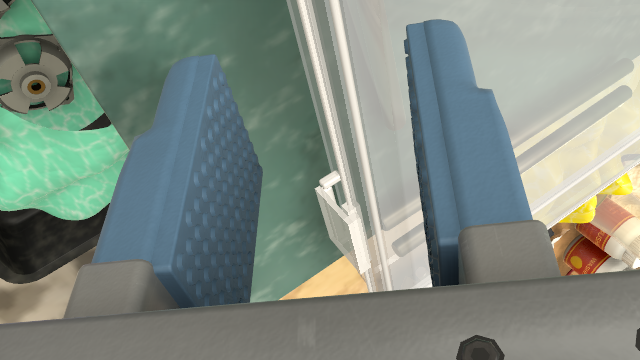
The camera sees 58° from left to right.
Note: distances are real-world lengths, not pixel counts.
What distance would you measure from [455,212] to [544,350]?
0.026m

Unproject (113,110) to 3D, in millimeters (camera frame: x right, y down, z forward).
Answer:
(-55, -19, 156)

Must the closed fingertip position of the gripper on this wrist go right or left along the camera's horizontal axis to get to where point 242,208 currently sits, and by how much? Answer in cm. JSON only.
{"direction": "left", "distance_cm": 1.8}

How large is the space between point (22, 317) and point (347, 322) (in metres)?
0.751

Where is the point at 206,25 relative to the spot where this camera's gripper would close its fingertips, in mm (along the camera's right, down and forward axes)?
(-32, -25, 26)

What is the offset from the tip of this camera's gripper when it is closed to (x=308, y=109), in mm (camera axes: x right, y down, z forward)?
(-5, -7, 65)

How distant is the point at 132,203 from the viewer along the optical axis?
0.309ft

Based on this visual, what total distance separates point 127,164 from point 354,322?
0.178ft

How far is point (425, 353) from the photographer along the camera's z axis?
2.45 inches

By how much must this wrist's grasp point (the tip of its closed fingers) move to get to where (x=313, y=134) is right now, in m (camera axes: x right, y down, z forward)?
(-0.003, 0.000, 0.073)

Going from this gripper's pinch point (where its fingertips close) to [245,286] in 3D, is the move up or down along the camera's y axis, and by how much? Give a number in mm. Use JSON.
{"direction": "down", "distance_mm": 38}

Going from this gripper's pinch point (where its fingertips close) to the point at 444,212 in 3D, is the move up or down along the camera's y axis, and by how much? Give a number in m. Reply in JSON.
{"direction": "down", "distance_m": 0.021}

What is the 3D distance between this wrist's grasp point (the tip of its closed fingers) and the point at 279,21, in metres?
0.050

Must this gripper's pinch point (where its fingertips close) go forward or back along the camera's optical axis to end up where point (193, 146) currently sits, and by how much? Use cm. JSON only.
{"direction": "back", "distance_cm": 2.9}

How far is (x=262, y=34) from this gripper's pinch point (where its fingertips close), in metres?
0.049

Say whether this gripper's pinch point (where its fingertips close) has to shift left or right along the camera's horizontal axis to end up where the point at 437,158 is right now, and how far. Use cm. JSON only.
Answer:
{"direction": "right", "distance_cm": 1.7}

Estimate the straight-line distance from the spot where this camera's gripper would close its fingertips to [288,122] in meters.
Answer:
0.064

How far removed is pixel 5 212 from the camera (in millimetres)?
606

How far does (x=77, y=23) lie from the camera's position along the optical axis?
0.138 meters

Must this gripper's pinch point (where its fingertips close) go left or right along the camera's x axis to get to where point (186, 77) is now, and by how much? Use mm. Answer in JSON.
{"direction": "left", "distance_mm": 27}
